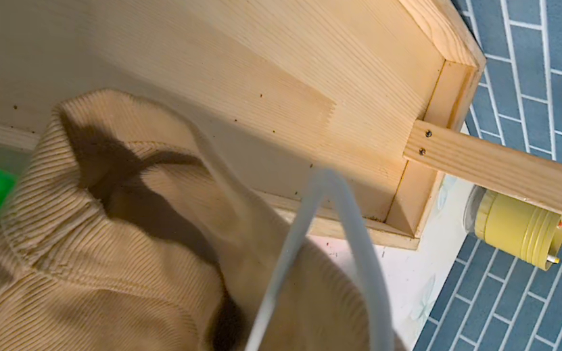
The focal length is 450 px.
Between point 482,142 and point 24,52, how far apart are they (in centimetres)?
40.3

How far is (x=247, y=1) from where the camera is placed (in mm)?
326

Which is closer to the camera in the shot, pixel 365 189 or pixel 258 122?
pixel 258 122

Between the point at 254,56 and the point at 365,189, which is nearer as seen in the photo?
the point at 254,56

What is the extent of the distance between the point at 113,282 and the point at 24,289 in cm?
2.4

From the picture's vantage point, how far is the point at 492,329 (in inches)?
30.60

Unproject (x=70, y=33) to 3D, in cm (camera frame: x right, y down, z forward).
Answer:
(-10.3, -6.8, 26.6)

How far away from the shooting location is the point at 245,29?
0.33m

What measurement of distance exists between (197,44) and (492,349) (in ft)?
2.40

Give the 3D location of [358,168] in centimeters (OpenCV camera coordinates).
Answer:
(8.5, -0.5, 47.7)

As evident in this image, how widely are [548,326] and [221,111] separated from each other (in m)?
0.71

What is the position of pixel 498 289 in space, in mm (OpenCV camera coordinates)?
(414, 206, 795)

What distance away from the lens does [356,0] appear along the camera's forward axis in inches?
15.51

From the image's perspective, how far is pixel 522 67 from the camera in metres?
0.48

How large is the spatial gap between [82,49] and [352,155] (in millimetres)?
263

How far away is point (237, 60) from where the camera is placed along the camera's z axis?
33.7cm

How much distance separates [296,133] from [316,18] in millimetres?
90

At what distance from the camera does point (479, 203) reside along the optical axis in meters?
0.75

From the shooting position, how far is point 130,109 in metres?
0.17

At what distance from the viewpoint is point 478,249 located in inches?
33.16
